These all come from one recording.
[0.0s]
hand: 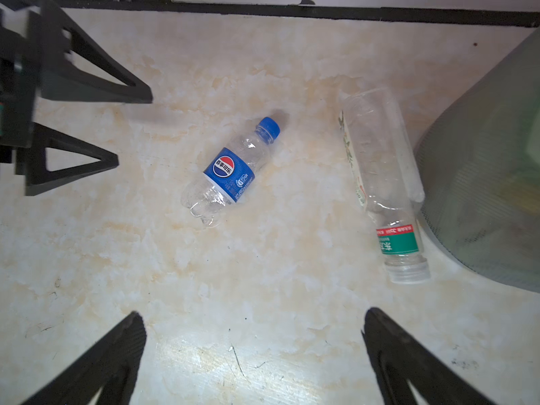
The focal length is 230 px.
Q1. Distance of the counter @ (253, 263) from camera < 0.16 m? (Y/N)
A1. N.

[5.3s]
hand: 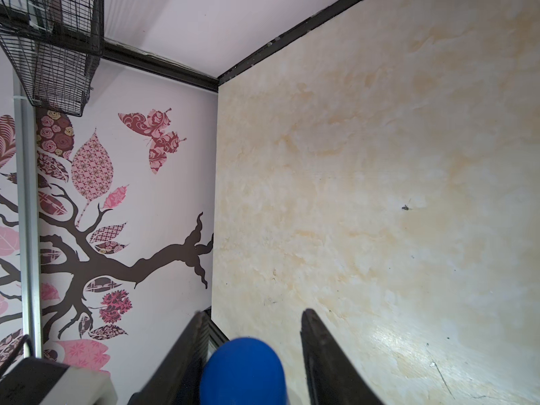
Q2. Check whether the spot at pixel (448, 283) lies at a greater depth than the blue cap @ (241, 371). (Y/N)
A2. Y.

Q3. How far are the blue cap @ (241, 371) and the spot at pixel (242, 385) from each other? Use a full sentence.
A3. The 3D distance between the blue cap @ (241, 371) and the spot at pixel (242, 385) comes to 0.003 m.

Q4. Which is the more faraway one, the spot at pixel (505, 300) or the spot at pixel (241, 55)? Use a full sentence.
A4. Between the spot at pixel (241, 55) and the spot at pixel (505, 300), the one that lies farther from the camera is the spot at pixel (241, 55).

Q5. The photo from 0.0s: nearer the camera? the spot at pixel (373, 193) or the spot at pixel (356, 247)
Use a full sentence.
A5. Of the spot at pixel (373, 193) and the spot at pixel (356, 247), the camera is closer to the spot at pixel (373, 193).

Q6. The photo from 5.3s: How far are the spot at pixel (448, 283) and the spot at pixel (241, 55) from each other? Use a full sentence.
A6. The spot at pixel (448, 283) and the spot at pixel (241, 55) sit about 0.613 m from each other.

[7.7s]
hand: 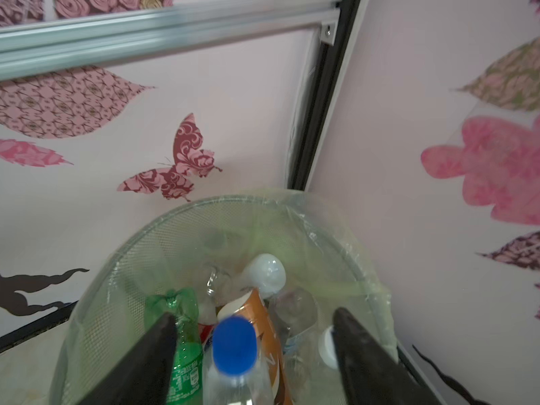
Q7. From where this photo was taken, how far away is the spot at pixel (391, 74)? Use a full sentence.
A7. The camera is separated from the spot at pixel (391, 74) by 0.314 m.

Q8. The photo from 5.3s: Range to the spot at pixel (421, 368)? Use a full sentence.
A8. As far as I can tell, the spot at pixel (421, 368) is 0.312 m from the camera.

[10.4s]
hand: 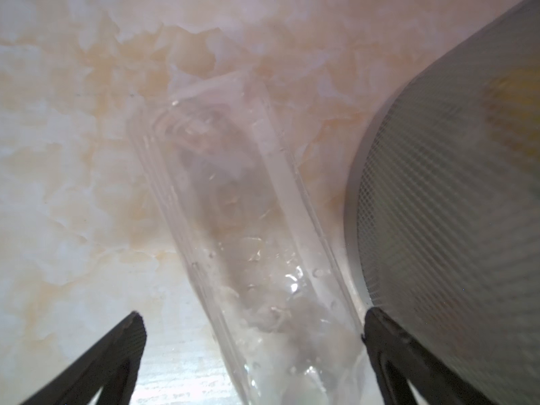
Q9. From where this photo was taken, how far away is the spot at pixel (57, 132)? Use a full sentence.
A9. The photo places the spot at pixel (57, 132) at a depth of 0.122 m.

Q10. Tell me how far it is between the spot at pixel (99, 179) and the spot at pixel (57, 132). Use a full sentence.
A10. The estimated distance from the spot at pixel (57, 132) to the spot at pixel (99, 179) is 0.035 m.

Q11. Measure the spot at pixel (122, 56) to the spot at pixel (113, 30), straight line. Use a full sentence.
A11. The 3D distance between the spot at pixel (122, 56) and the spot at pixel (113, 30) comes to 0.015 m.

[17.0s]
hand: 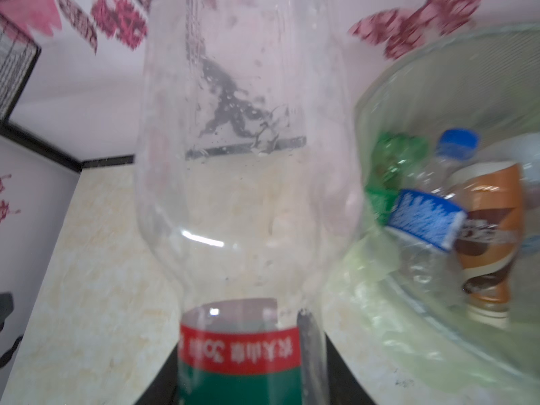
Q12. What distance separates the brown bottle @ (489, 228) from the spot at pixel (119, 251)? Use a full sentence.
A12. Between the brown bottle @ (489, 228) and the spot at pixel (119, 251), the distance is 0.683 m.

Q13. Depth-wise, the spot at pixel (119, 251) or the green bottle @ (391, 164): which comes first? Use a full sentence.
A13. Looking at the spot at pixel (119, 251) and the green bottle @ (391, 164), the camera sits closer to the green bottle @ (391, 164).

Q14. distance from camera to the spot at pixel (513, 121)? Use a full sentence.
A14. From the lens, the spot at pixel (513, 121) is about 0.268 m away.

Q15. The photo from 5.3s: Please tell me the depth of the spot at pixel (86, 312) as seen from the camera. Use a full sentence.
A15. Measured from the camera, the spot at pixel (86, 312) is 0.571 m away.

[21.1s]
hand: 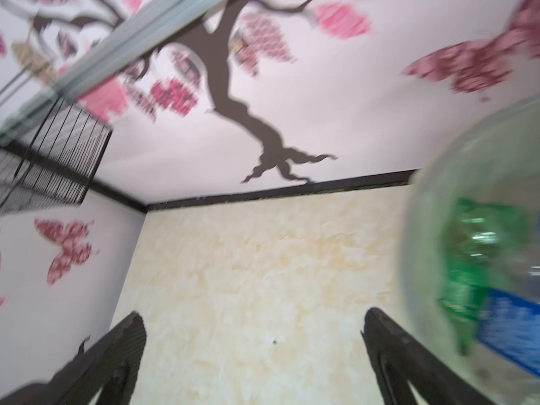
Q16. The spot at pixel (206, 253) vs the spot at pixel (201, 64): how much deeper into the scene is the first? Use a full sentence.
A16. The extra depth of the spot at pixel (206, 253) over the spot at pixel (201, 64) is 0.279 m.

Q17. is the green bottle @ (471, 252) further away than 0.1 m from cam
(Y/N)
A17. Y.

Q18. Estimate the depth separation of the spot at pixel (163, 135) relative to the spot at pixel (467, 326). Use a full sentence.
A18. Along the optical axis, the spot at pixel (163, 135) lies beyond the spot at pixel (467, 326) by 0.278 m.

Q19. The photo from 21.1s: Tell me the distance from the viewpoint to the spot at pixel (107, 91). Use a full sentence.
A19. The scene depth at the spot at pixel (107, 91) is 0.381 m.

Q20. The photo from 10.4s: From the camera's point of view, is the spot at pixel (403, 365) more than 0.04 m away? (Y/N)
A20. Y.

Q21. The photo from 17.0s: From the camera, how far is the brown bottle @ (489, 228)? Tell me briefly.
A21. The brown bottle @ (489, 228) is at a depth of 0.244 m.

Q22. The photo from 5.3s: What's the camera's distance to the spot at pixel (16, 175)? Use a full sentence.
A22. The spot at pixel (16, 175) is at a depth of 0.453 m.

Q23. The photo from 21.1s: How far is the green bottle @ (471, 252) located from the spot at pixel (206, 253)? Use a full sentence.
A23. The straight-line distance between the green bottle @ (471, 252) and the spot at pixel (206, 253) is 0.532 m.

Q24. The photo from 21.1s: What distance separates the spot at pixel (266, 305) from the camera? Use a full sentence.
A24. Relative to the camera, the spot at pixel (266, 305) sits at a depth of 0.490 m.

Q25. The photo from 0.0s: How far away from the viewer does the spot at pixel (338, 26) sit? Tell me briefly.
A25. The depth of the spot at pixel (338, 26) is 0.346 m.

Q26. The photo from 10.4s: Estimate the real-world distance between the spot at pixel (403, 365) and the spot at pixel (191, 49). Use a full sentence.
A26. Taking depth into account, the spot at pixel (403, 365) and the spot at pixel (191, 49) are 0.174 m apart.

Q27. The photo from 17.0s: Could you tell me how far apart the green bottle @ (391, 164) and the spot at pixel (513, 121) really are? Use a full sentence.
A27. The distance from the green bottle @ (391, 164) to the spot at pixel (513, 121) is 0.134 m.

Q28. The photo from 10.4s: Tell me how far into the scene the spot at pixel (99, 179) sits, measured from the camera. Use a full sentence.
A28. The estimated depth of the spot at pixel (99, 179) from the camera is 0.127 m.

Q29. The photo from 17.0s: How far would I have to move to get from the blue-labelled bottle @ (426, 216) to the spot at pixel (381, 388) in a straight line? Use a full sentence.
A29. The spot at pixel (381, 388) lies at a distance from the blue-labelled bottle @ (426, 216) of about 0.301 m.

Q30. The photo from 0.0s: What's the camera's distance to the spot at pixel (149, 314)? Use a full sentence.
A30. The distance from the camera to the spot at pixel (149, 314) is 0.316 m.

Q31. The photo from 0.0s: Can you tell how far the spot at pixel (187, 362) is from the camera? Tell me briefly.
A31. The depth of the spot at pixel (187, 362) is 0.305 m.

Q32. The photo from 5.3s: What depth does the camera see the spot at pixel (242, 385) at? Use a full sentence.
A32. The spot at pixel (242, 385) is at a depth of 0.075 m.

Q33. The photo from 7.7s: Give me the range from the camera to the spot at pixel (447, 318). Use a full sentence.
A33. Along the camera's viewing axis, the spot at pixel (447, 318) is 0.379 m out.

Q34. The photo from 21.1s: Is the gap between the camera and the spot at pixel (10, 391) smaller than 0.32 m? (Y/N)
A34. N.

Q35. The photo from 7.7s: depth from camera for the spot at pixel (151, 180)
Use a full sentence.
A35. In camera coordinates, the spot at pixel (151, 180) has a depth of 0.389 m.

